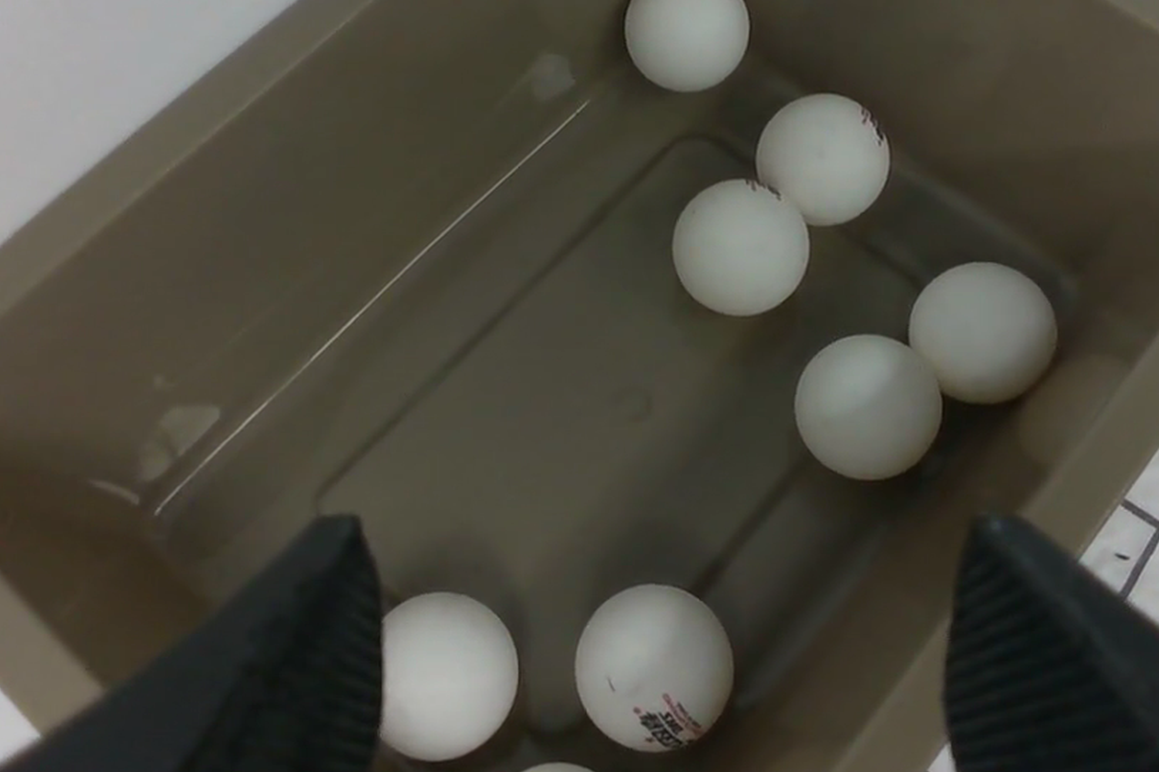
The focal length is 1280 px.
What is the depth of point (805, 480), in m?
0.379
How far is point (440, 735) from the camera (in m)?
0.324
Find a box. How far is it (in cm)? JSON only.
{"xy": [338, 314], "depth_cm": 39.3}
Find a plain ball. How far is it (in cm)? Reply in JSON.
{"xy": [983, 316], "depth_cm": 36.9}
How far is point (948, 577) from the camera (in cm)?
29.6
